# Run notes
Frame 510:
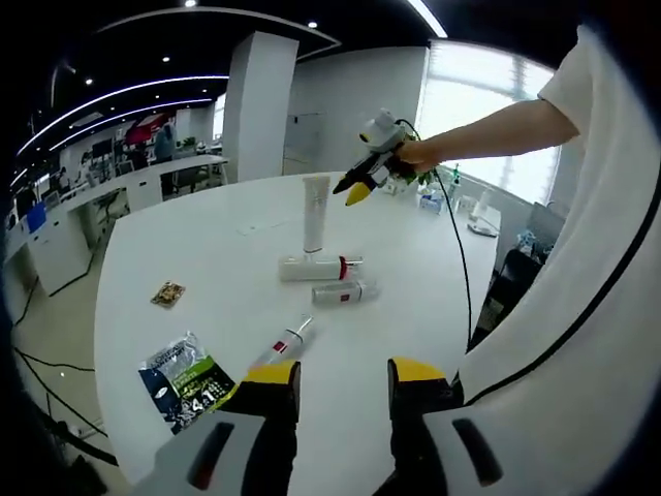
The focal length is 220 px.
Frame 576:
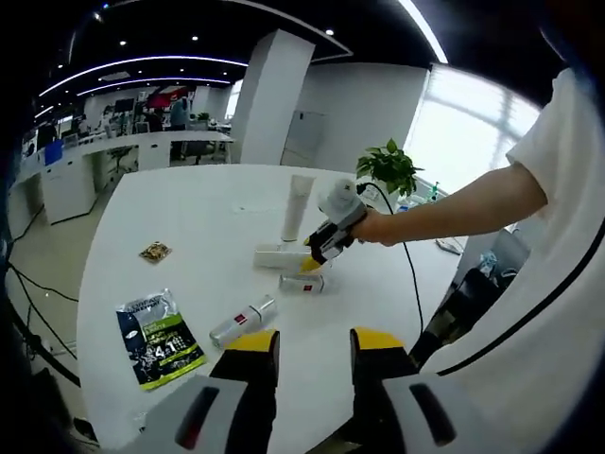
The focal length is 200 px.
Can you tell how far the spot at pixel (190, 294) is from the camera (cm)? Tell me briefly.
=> I'd say 29.7 cm.
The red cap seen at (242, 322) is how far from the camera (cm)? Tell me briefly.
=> Depth: 26.1 cm.
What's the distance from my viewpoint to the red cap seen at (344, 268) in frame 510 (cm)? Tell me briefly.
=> That's 42.8 cm.
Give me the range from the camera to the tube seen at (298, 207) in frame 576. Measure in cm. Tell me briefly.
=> 42.2 cm or so.
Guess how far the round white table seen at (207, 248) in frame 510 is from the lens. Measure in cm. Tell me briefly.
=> The round white table seen at (207, 248) in frame 510 sits about 47.2 cm away.
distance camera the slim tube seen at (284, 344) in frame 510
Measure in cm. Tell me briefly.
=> 26.1 cm.
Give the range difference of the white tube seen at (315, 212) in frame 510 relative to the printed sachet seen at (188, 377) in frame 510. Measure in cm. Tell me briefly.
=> Approximately 20.0 cm.
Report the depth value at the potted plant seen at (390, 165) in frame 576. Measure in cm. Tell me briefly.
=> It's roughly 98.3 cm from the lens.
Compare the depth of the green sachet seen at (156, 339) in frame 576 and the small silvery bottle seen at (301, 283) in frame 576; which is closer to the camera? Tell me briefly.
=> The green sachet is closer to the camera.
